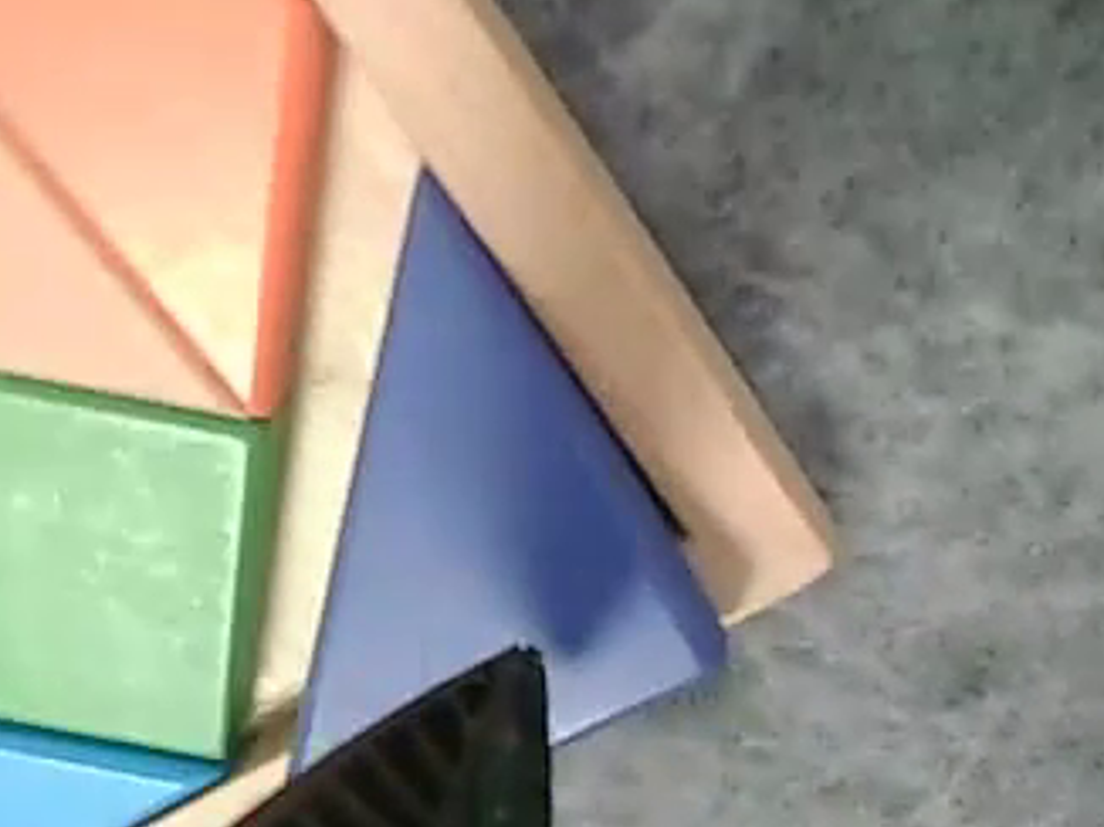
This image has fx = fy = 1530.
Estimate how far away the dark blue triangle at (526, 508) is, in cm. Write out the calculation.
Physical size ≈ 3.0 cm
Opposite edges: (353, 470), (684, 543)
Size in the image = √((684 − 353)² + (543 − 470)²) = 339 px
Distance = focal length × physical size ÷ size in the image = 1530 × 3.0 ÷ 339 = 13.5 cm
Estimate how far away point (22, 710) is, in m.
0.150
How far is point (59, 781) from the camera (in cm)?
15.2
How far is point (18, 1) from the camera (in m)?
0.118
